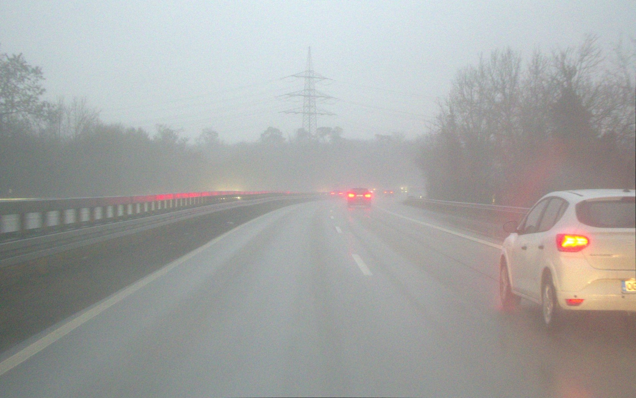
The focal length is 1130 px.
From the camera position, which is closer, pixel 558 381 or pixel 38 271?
pixel 558 381

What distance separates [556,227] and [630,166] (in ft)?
2.79

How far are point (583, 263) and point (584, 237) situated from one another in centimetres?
24

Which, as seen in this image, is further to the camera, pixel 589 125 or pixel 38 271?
pixel 589 125

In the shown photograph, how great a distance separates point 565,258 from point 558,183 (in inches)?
57.2

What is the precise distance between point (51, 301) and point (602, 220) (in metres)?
7.02

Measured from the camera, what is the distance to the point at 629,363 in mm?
9980

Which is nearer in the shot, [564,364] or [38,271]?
[564,364]

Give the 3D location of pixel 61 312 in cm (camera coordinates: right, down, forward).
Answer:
(-292, 134, 1306)

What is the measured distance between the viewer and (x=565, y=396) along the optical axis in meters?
10.2

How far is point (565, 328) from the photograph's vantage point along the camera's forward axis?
10.2 meters

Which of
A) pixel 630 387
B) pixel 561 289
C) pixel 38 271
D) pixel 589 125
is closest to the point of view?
pixel 630 387

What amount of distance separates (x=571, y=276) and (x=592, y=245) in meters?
0.39

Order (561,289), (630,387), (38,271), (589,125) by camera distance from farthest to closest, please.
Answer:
1. (589,125)
2. (38,271)
3. (561,289)
4. (630,387)

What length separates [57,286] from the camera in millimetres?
15820

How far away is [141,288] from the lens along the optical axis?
53.4ft

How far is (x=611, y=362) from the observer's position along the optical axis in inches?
393

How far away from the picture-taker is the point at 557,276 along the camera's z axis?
33.5ft

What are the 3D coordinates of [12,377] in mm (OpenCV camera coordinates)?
(-2376, 1420, 8897)

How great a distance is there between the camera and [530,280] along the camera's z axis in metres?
12.4

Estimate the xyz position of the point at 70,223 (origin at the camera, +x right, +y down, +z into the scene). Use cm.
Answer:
(-413, 47, 1909)

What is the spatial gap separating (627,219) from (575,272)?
29.5 inches

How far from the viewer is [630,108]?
10094 mm
